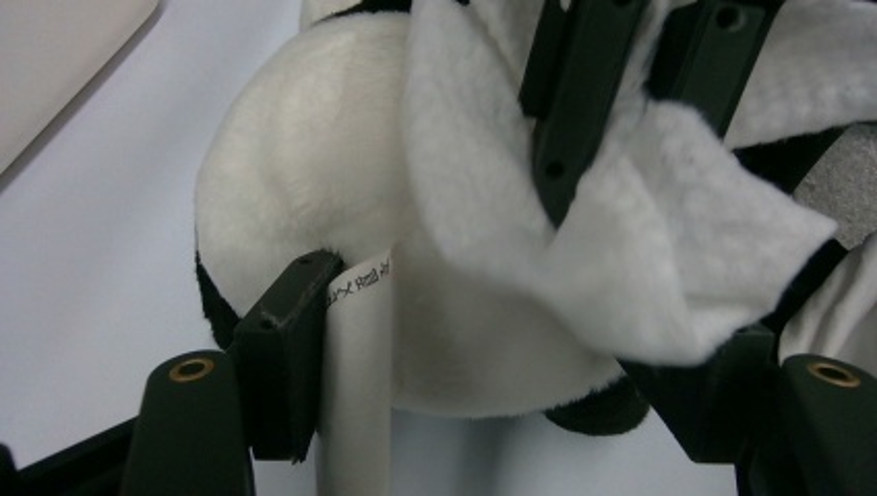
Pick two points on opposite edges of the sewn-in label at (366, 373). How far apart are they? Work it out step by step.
Actual size ≈ 1.2 cm
Opposite edges: (326, 372), (392, 374)
Size in pixels = √((392 − 326)² + (374 − 372)²) = 66 px
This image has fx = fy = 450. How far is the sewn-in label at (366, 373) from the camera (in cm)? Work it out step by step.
Depth = focal length × actual size / size in pixels = 450 × 1.2 / 66 = 8.2 cm
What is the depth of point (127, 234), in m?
0.223
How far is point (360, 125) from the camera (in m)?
0.099
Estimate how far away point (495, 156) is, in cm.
7.8
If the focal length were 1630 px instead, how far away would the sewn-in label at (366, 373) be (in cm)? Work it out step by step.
Depth = focal length × actual size / size in pixels = 1630 × 1.2 / 66 = 29.6 cm
